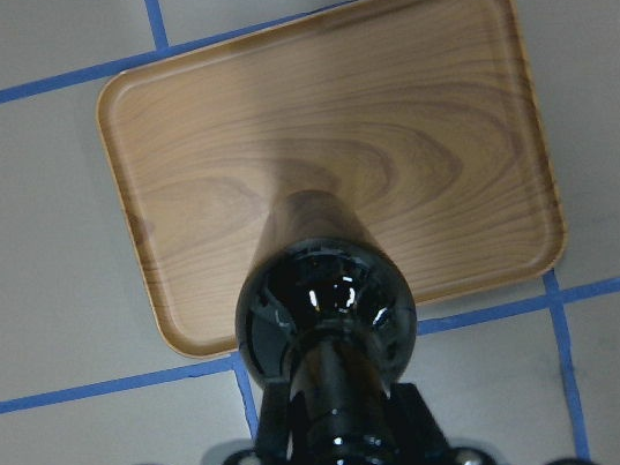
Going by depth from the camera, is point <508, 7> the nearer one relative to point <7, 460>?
Yes.
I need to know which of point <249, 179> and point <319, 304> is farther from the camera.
Point <249, 179>.
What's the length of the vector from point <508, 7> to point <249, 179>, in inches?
8.7 in.
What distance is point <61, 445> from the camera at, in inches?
17.1 in.
